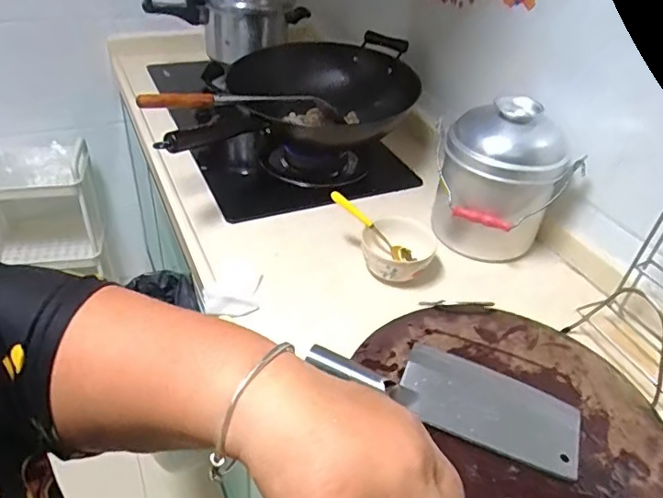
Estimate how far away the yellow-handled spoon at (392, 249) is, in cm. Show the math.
Edge pixels: (330, 195), (411, 261)
True size parallel to the image plane ≈ 16.8 cm
Size in the image = √((411 - 330)² + (261 - 195)²) = 104 px
Focal length ≈ 530 px
Depth = focal length · true size / size in the image = 530 · 16.8 / 104 = 85.6 cm
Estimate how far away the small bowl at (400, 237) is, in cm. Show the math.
Edge pixels: (360, 249), (437, 249)
True size parallel to the image plane ≈ 12.1 cm
Size in the image = 437 - 360 = 77 px
Depth = focal length · true size / size in the image = 530 · 12.1 / 77 = 83.3 cm
